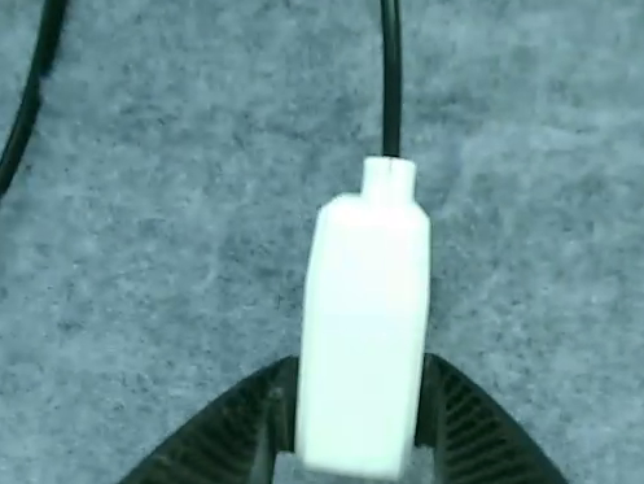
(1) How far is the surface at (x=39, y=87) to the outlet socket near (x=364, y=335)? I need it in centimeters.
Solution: 12.0 cm
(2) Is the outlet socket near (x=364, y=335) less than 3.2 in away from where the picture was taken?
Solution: No
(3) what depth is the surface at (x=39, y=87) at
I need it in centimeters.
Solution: 17.0 cm
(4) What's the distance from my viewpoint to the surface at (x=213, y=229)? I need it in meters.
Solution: 0.154 m
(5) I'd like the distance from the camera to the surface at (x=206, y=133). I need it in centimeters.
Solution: 15.4 cm
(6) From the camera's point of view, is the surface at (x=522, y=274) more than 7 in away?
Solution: No
